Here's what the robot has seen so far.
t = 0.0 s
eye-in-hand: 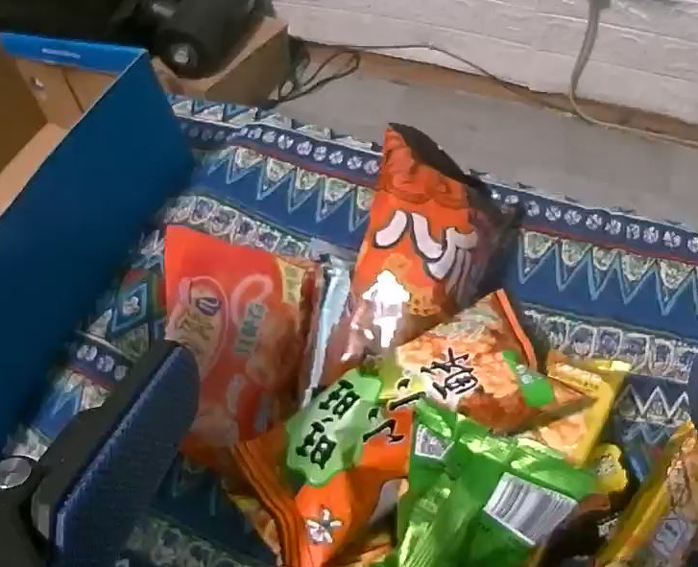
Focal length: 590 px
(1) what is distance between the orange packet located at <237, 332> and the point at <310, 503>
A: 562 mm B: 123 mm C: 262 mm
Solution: B
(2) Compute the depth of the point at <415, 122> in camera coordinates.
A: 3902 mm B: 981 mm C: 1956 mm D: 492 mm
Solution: B
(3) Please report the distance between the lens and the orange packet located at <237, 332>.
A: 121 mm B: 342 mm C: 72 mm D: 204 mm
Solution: B
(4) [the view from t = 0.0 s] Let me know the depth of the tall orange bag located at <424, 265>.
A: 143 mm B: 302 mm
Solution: B
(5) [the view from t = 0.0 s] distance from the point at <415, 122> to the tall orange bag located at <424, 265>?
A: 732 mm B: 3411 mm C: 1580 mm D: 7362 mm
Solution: A
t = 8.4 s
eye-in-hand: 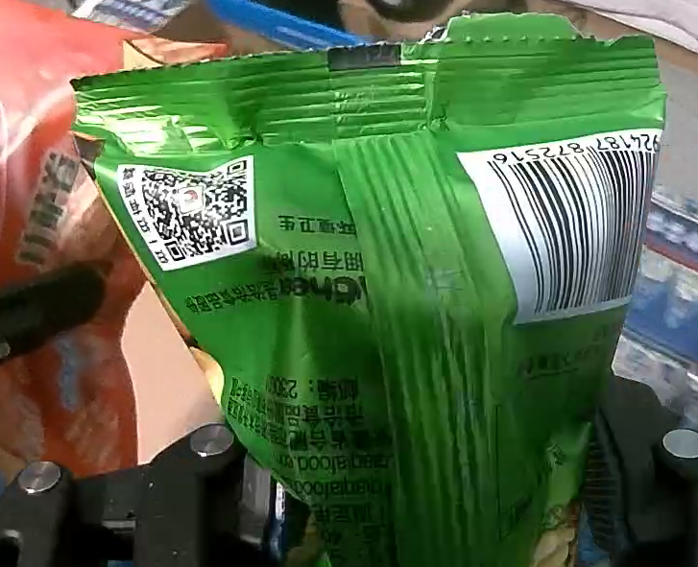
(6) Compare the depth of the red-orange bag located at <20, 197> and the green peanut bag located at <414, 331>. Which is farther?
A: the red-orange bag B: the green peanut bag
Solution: A
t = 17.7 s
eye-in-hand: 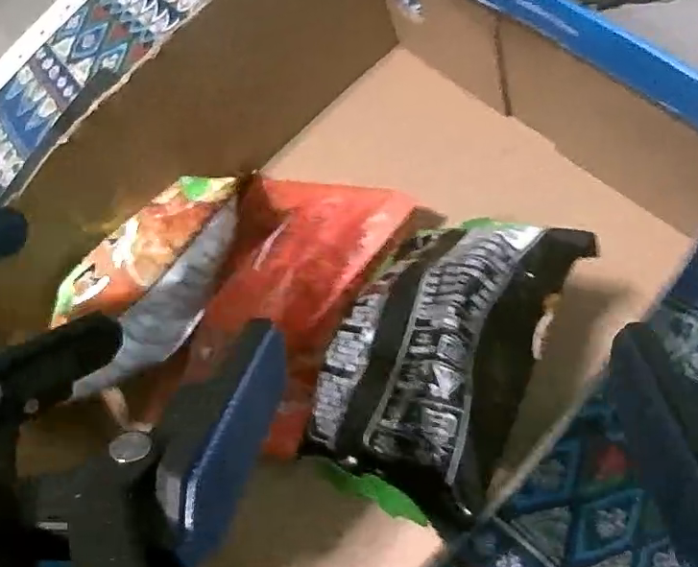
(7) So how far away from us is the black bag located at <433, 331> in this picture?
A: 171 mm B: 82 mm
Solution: A
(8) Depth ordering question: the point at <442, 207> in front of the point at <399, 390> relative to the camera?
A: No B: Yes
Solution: A
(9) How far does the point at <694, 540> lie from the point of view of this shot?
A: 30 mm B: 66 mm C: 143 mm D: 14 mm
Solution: B
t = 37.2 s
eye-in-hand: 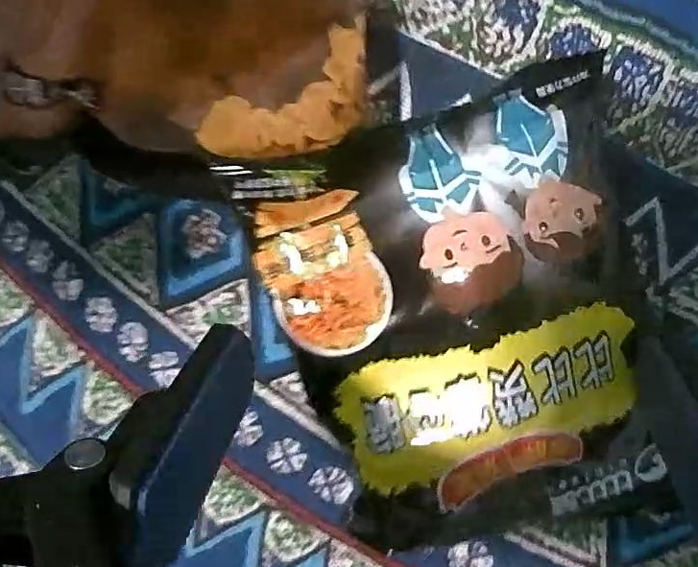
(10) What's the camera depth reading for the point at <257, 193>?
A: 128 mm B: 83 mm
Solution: A
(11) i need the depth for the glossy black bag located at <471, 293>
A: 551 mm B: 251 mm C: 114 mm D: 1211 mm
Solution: C
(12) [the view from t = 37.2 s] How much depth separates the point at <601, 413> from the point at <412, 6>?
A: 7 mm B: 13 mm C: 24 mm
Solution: C
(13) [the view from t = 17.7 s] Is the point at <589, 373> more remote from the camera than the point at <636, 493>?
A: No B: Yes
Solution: B
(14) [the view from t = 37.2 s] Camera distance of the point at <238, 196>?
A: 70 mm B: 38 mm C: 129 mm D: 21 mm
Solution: C
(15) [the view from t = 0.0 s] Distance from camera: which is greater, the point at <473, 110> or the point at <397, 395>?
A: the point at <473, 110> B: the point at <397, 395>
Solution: A
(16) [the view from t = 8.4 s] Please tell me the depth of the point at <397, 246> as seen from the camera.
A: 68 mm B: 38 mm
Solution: A
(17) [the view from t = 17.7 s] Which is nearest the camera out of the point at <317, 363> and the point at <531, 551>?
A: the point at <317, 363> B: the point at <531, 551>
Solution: B
